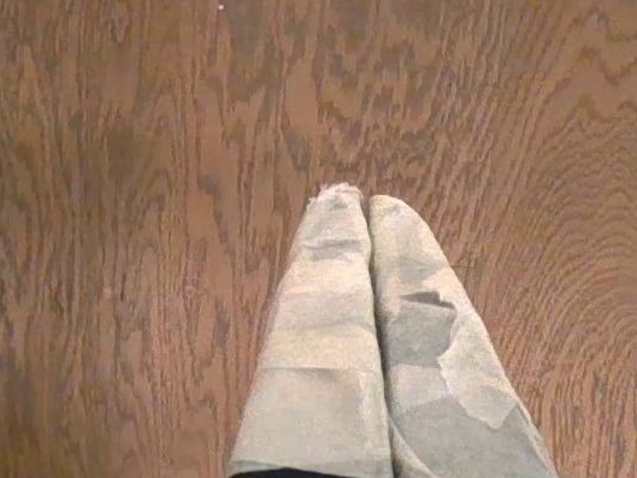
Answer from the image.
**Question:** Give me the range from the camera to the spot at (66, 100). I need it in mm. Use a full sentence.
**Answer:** The camera sees the spot at (66, 100) at a depth of 555 millimeters.

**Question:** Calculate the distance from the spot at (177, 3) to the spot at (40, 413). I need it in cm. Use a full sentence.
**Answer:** The Euclidean distance from the spot at (177, 3) to the spot at (40, 413) measures 31 centimeters.

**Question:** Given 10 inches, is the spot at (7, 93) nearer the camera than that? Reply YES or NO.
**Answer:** NO

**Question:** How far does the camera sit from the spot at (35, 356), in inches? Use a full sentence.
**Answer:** The distance between the lens and the spot at (35, 356) is 22 inches.

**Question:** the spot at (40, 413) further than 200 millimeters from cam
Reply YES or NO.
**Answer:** YES

